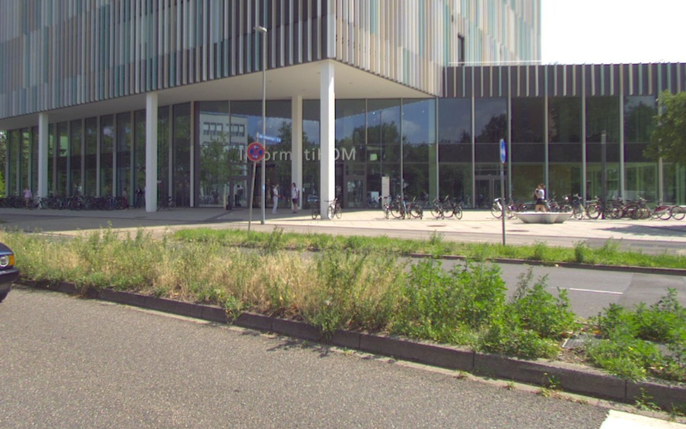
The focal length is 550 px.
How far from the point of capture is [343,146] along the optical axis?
4017 centimetres

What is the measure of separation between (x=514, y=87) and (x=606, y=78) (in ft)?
20.4

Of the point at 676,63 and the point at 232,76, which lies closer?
the point at 232,76

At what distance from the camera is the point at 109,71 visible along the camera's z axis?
37.2 meters

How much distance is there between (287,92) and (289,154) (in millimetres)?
5056

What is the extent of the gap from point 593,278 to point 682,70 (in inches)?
1464

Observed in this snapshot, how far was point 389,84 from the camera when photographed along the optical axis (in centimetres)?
3440

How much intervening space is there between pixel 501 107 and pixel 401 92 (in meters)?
8.03

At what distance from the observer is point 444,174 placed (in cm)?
5895

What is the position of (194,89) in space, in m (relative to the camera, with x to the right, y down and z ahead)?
(-9.58, -7.84, 34.23)

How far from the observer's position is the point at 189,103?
3916 cm

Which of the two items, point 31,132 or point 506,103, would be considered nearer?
point 506,103

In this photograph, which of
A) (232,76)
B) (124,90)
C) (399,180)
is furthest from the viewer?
(399,180)

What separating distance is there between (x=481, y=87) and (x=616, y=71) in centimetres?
925

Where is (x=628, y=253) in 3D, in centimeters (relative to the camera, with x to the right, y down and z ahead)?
(630, 82, 1345)

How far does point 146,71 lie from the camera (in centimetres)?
3508

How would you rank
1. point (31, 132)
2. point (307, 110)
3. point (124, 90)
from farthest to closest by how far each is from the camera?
point (31, 132) → point (307, 110) → point (124, 90)

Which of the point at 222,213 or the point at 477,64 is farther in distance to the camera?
the point at 477,64

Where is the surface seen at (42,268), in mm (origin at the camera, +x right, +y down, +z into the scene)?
(-4604, 814, 7935)

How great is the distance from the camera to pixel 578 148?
135 ft

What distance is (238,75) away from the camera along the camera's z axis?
30.8m

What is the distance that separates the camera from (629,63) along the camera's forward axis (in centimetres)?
4054

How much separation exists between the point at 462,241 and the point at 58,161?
44977 mm
